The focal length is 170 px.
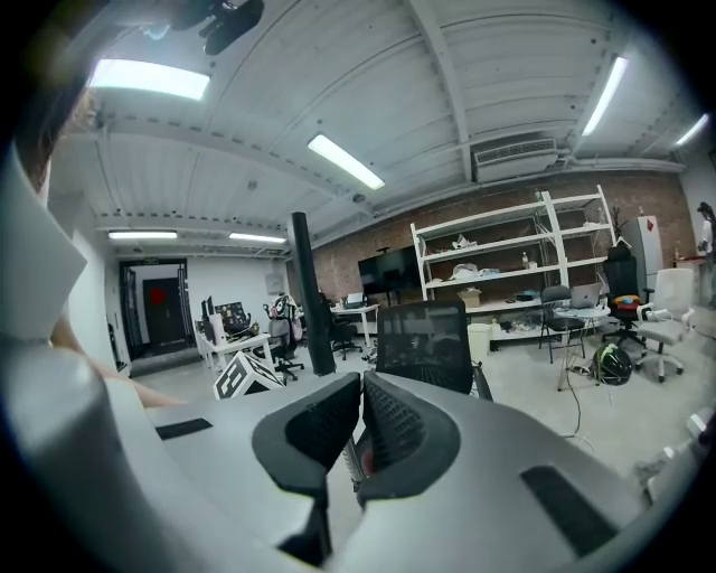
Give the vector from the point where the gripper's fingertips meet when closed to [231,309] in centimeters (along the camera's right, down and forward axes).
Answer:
(-143.7, 15.2, 147.2)

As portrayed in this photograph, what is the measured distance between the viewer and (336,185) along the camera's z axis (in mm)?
2715

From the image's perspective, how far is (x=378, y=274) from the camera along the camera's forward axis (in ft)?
11.084

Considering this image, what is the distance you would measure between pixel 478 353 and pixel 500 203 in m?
2.603

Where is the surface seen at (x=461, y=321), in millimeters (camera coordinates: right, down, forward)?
(501, 158, 783)

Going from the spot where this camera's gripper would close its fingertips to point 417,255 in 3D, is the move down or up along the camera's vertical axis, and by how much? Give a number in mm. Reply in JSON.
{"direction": "up", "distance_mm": 615}

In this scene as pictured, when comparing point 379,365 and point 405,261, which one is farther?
point 405,261

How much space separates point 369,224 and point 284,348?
3.172m

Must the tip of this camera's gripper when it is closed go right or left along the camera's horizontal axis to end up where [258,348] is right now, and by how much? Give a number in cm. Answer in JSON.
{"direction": "left", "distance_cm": 151.2}

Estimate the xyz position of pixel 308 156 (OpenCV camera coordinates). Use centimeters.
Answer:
(-74.6, -184.5, 190.1)

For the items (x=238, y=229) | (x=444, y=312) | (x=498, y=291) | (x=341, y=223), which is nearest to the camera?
(x=444, y=312)

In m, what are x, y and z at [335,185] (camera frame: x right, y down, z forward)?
(-0.490, -1.869, 2.694)

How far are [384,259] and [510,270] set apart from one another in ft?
7.565

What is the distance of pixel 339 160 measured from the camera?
1.656 metres

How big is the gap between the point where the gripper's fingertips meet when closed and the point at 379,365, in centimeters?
88.3

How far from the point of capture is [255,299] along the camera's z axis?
16.779 ft

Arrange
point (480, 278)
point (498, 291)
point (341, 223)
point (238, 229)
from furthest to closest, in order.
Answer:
point (341, 223), point (238, 229), point (498, 291), point (480, 278)

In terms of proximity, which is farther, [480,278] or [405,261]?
[405,261]

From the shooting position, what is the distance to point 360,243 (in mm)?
4088

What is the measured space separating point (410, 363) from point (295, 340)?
2.193 metres

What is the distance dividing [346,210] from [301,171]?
1766mm

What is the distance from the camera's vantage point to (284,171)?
74.17 inches

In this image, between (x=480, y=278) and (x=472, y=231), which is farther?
(x=472, y=231)

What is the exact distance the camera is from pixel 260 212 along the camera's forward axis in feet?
9.888

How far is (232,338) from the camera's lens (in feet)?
5.320

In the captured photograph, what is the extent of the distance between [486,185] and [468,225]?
975mm

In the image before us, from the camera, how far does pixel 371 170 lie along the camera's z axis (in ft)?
6.497
